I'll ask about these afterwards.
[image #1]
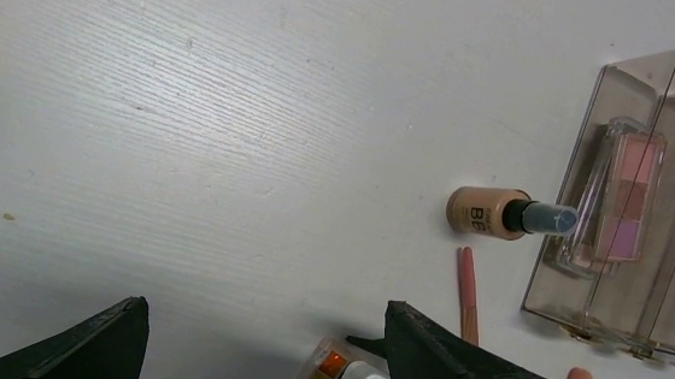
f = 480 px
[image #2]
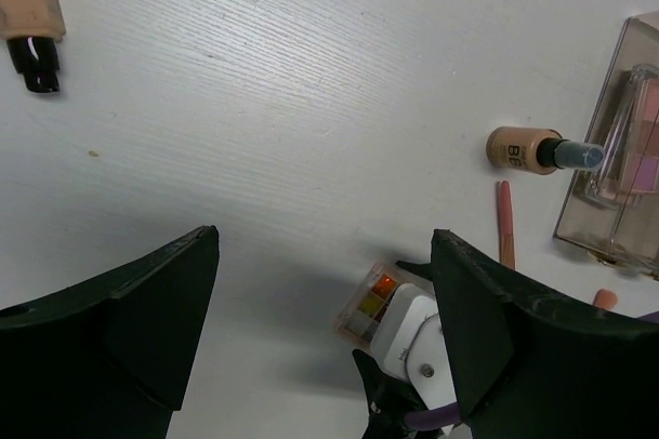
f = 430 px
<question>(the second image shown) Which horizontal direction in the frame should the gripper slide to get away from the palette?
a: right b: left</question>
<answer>b</answer>
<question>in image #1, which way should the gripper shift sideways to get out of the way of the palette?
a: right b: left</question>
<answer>b</answer>
